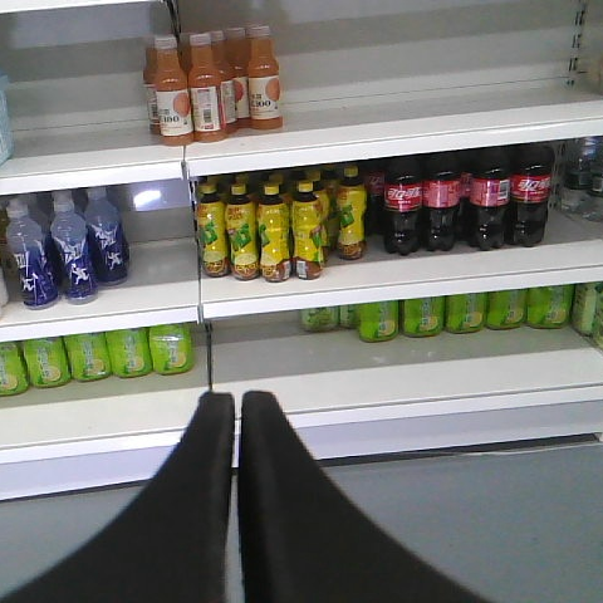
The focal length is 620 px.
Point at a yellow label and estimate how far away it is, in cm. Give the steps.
Location: (352, 200)
Endpoints: (351, 187), (351, 244)
Apparent size = 244 − 187 = 57 px
Real size ≈ 12.5 cm
Distance from the camera = focal length × real size / apparent size = 620 × 12.5 / 57 = 136.0 cm
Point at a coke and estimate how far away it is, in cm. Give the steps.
Location: (402, 181)
Endpoints: (385, 205), (421, 205)
Apparent size = 421 − 385 = 36 px
Real size ≈ 7.6 cm
Distance from the camera = focal length × real size / apparent size = 620 × 7.6 / 36 = 130.9 cm
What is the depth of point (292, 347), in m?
1.531
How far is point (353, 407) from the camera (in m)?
1.310
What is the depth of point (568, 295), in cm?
146.2
